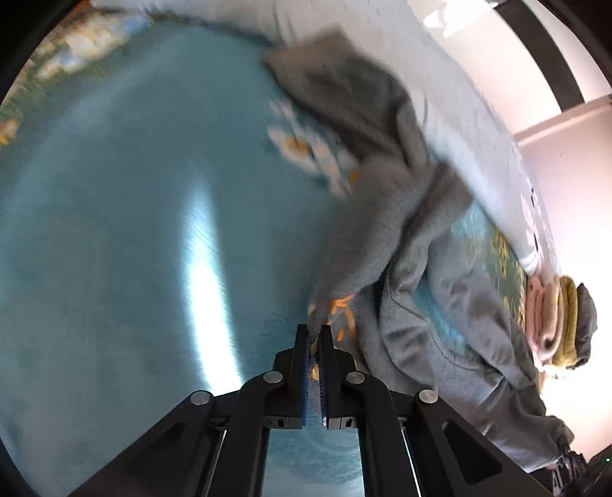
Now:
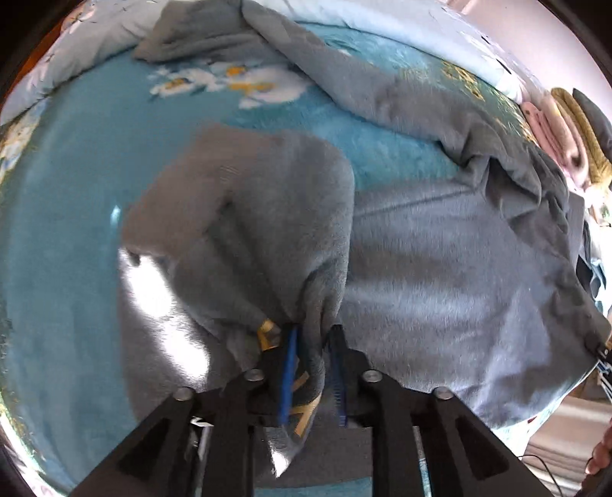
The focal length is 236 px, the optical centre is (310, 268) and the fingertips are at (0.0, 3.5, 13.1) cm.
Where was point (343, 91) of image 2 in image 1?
[437, 272]
